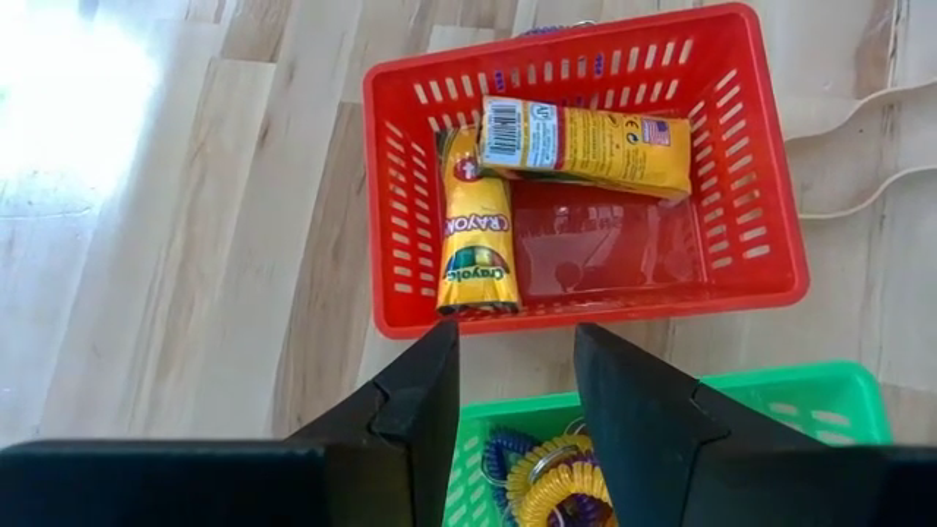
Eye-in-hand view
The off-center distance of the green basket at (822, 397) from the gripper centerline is 11cm to the right.
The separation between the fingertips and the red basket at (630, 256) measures 13cm.
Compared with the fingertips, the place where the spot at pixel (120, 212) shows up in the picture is higher.
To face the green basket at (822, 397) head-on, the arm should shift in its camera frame down.
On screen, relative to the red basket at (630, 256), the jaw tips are lower.
